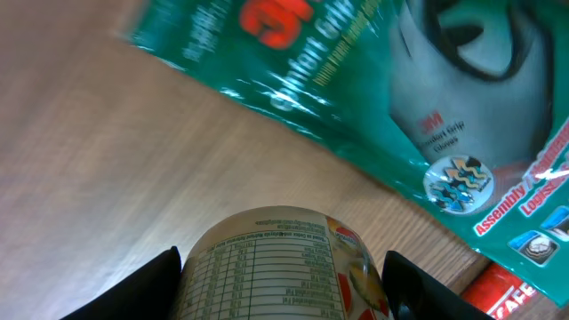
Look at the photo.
Input: quick q: the jar located at <276, 266> farther from cam than the green pack located at <293, 80>? Yes or no?
Output: no
Input: How far is the spot at pixel <55, 107> from where the picture was taken?
Output: 20.8 centimeters
Input: Estimate how far from the lens the spot at pixel <236, 204> is.
Output: 19.4 centimeters
Input: What's the depth to the spot at pixel <235, 163>?
Output: 19.3 centimeters
Input: Distance of the spot at pixel <210, 97> from camera < 9.5 centimeters? Yes or no?
Output: no
